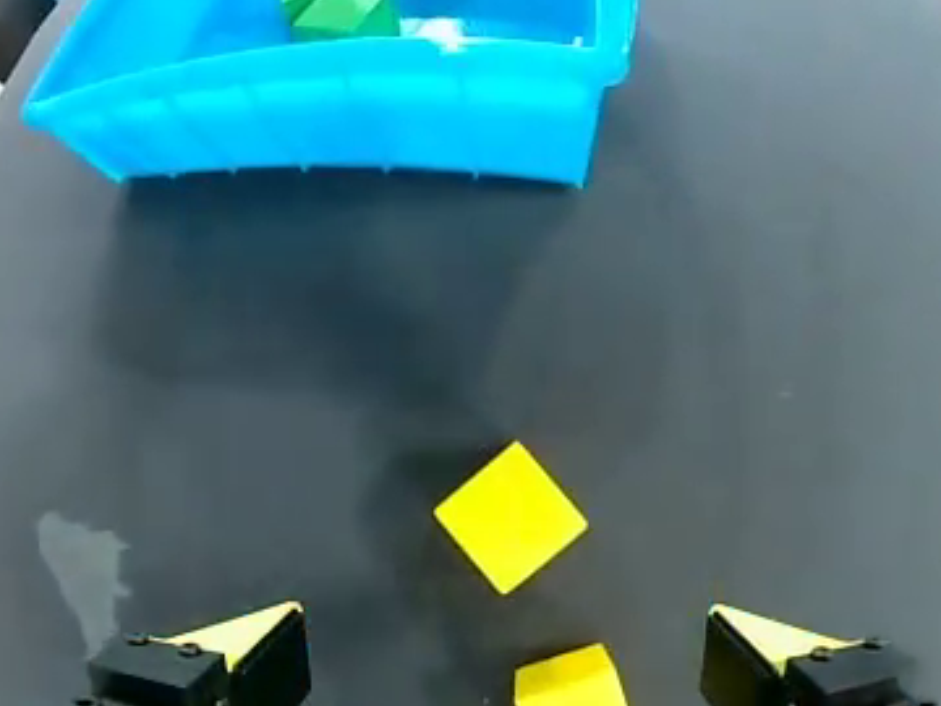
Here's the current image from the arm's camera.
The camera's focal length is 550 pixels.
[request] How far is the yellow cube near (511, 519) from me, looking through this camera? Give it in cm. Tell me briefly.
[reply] Around 14.3 centimeters.
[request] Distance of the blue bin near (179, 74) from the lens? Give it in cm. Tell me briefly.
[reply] I'd estimate 12.6 centimeters.
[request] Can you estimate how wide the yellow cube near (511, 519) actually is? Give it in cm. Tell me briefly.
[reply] roughly 2.9 centimeters
